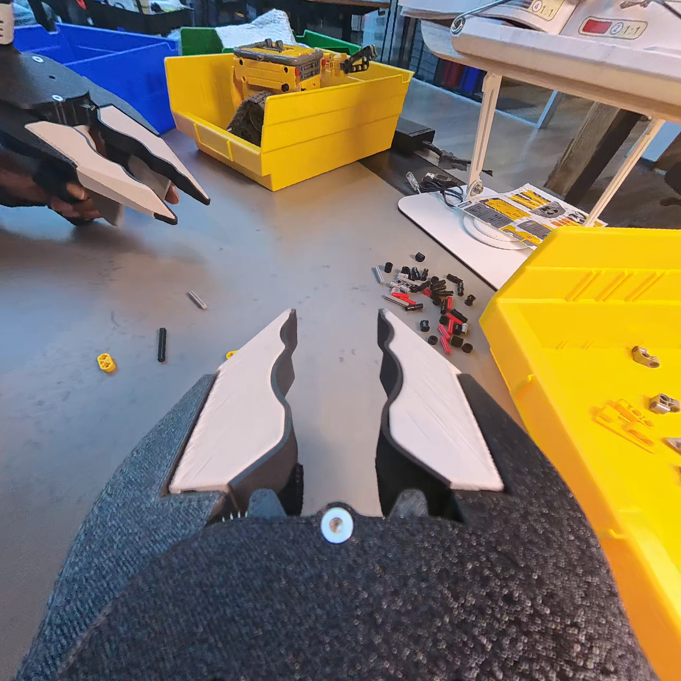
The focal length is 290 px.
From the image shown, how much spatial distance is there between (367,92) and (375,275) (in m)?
0.287

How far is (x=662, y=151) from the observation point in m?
2.462

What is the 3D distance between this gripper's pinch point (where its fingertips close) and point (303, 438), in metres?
0.086

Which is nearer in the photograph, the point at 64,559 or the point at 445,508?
the point at 445,508

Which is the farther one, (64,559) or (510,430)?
(64,559)

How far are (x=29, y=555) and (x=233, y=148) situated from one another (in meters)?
0.407

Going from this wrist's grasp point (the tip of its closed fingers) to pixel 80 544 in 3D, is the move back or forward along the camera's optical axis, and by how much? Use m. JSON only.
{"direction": "back", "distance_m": 0.101}

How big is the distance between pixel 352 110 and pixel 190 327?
36.9cm

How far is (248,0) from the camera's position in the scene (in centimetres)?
244.3

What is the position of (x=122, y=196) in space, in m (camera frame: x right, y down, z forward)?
(-0.162, -0.107, 0.213)

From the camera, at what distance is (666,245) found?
0.176 metres

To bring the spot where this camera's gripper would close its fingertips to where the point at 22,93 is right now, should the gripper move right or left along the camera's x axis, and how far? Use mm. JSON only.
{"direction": "left", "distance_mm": 221}

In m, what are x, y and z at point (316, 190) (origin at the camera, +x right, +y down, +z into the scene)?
(-0.033, -0.207, 0.394)

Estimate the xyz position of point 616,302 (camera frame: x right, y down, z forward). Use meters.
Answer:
(0.200, -0.028, 0.206)

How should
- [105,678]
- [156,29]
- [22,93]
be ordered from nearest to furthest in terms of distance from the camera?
[105,678], [22,93], [156,29]

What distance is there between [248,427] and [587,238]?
210 millimetres

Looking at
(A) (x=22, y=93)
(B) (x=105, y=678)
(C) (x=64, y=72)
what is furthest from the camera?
(C) (x=64, y=72)

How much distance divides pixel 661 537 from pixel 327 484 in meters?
0.186

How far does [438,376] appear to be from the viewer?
92mm

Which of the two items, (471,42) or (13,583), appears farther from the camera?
(471,42)

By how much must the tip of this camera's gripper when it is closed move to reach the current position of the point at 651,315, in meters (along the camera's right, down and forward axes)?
(0.236, -0.005, 0.065)

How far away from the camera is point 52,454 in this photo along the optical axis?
167mm

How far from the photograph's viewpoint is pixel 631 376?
0.741ft

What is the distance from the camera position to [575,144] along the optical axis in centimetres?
185.4

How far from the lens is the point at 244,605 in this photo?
0.042 m

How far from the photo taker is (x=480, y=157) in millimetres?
350

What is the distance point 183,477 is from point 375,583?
0.045 meters
